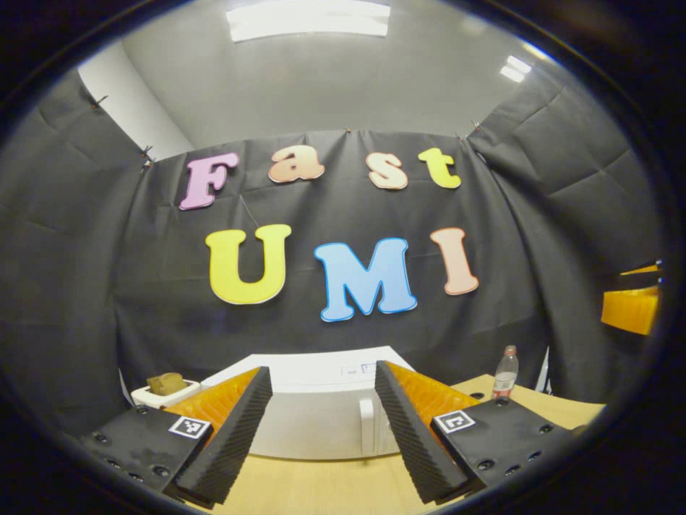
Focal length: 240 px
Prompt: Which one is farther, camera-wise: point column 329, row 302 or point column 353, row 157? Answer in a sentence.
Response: Between point column 329, row 302 and point column 353, row 157, the one lying at greater depth is point column 353, row 157.

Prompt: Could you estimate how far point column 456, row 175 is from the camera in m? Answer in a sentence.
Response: The estimated depth of point column 456, row 175 from the camera is 1.125 metres.

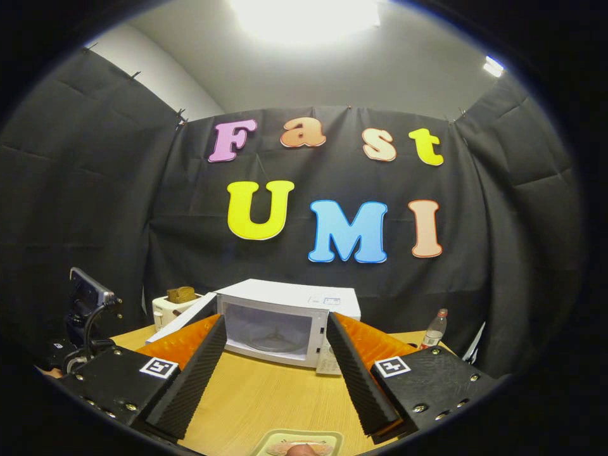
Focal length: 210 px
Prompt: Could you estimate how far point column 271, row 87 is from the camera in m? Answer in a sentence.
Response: The estimated depth of point column 271, row 87 from the camera is 1.855 metres.

